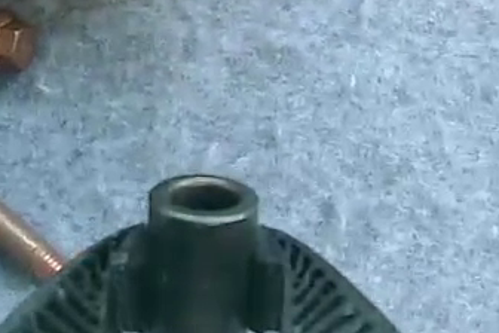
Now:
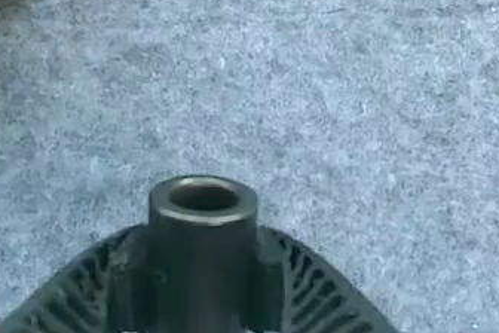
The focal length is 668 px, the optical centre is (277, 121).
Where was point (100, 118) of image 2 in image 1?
[224, 106]
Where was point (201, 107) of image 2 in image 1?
[322, 119]
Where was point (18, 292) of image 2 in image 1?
hidden
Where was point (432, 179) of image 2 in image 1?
out of view
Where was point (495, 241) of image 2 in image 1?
out of view
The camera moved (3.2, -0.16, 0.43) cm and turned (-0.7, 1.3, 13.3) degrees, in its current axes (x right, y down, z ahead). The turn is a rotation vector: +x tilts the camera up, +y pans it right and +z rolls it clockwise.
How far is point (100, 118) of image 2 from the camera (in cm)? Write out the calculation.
Same point in image 1: (224, 106)
Lens distortion: small
Without the rotation = (224, 106) rotated by (0.7, -1.3, -13.3) degrees = (206, 112)
Disparity in x = 206 - 100 = 106 px
Pixels from centre = 206 - 277 = -71 px
Depth = (focal length · move right - pixels from centre · move ahead) / disparity = (668 · 3.2 - (-71) · 0.43) / 106 = (2137.6 - (-30.53)) / 106 = 2168.13 / 106 = 20.5 cm
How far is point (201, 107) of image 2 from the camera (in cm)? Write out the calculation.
Same point in image 1: (322, 119)
Lens distortion: small
Without the rotation = (322, 119) rotated by (0.7, -1.3, -13.3) degrees = (304, 102)
Disparity in x = 304 - 201 = 103 px
Pixels from centre = 304 - 277 = 27 px
Depth = (focal length · move right - pixels from centre · move ahead) / disparity = (668 · 3.2 - 27 · 0.43) / 103 = (2137.6 - 11.61) / 103 = 2125.99 / 103 = 20.6 cm
